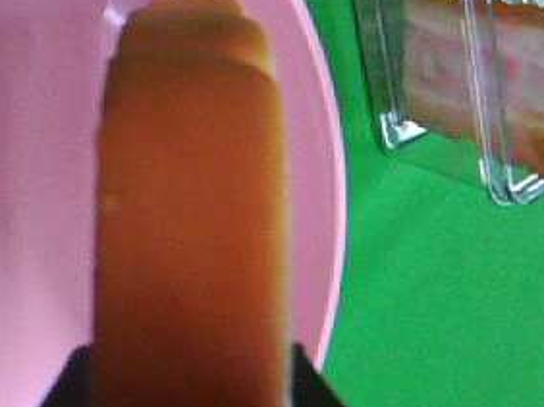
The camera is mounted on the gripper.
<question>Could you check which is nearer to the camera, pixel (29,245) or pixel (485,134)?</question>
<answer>Pixel (29,245)</answer>
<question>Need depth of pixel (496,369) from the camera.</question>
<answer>364 mm</answer>
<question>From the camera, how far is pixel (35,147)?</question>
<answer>215 mm</answer>
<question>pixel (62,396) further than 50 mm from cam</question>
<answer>Yes</answer>
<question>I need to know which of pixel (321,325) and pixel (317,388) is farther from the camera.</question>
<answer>Pixel (321,325)</answer>
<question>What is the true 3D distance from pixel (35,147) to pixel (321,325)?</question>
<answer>88 mm</answer>
